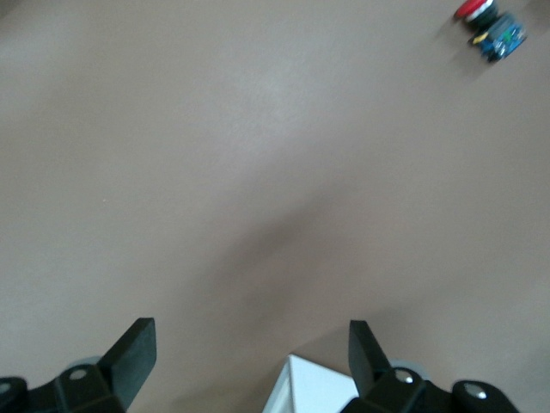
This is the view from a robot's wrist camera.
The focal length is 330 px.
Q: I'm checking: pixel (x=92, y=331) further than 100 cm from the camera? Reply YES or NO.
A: NO.
